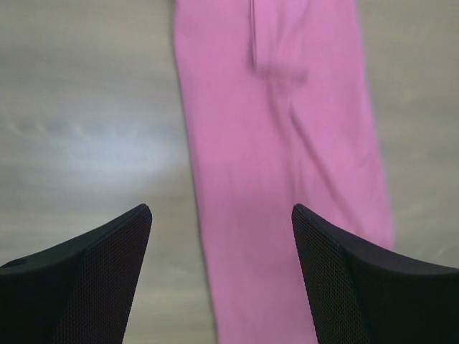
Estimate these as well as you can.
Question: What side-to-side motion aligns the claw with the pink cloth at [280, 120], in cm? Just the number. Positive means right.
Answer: +6

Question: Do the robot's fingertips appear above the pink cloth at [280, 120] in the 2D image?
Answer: no

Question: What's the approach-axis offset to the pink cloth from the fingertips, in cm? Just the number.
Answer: 18

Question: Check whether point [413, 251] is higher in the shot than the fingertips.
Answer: no

